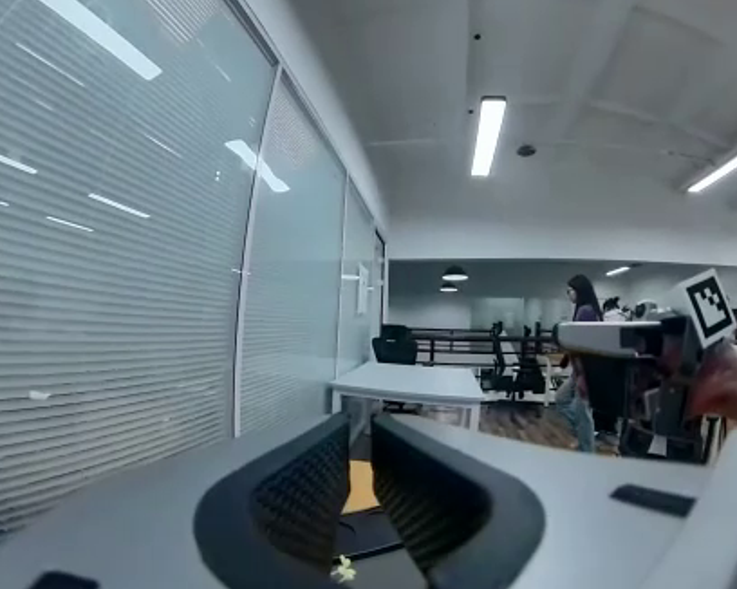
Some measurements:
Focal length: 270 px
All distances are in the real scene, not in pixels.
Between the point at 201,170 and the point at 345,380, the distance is 159.1 cm.
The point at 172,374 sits 65.5 cm from the camera.
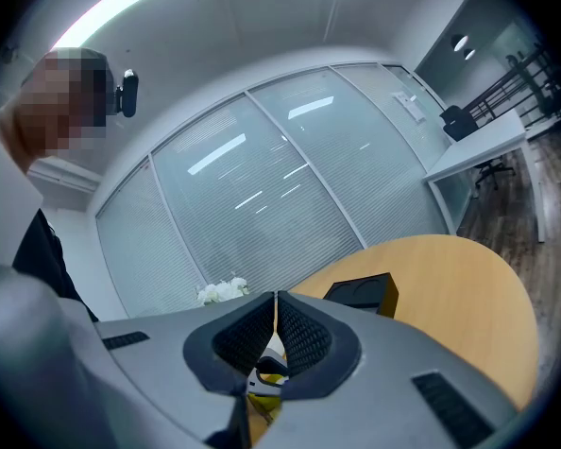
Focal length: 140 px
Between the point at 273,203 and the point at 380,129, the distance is 125.8 cm.
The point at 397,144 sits 104.0 cm from the camera.
